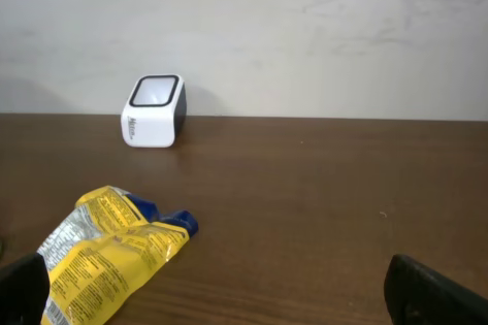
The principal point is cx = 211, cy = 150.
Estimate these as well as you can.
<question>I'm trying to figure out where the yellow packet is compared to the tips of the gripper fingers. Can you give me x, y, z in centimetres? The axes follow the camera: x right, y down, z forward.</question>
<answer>-8.6, 6.4, 20.6</answer>
